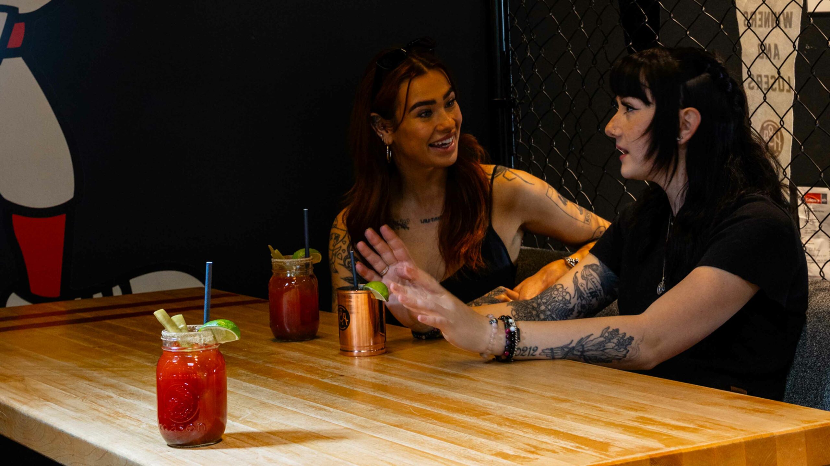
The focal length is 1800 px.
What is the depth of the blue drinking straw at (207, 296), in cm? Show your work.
Endpoints: (209, 261), (206, 324)
Physical span ~ 8.3 cm
Apparent span = sqrt((209 - 206)**2 + (324 - 261)**2) = 63 px
Depth = focal length * physical span / apparent span = 1800 * 8.3 / 63 = 237.1 cm
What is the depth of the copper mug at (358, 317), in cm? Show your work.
Endpoints: (361, 288), (361, 355)
Physical span ~ 10.0 cm
Apparent span = 355 - 288 = 67 px
Depth = focal length * physical span / apparent span = 1800 * 10.0 / 67 = 268.7 cm
